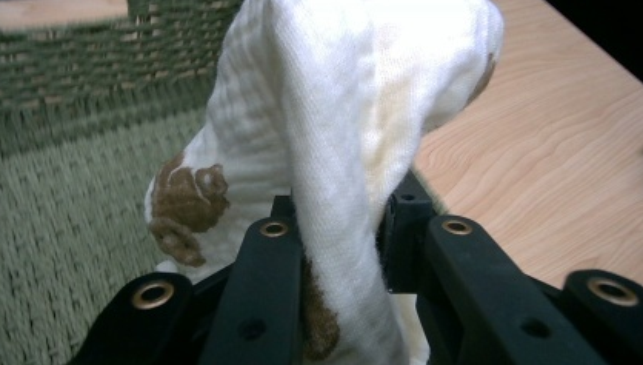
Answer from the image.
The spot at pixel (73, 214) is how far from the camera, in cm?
23.4 centimeters
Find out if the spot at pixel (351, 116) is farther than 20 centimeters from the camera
nope
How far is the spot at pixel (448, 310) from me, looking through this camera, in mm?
73 millimeters
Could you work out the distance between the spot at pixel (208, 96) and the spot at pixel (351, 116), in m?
0.265 meters
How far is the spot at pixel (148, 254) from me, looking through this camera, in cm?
23.2 centimeters
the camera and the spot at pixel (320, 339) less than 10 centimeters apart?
yep
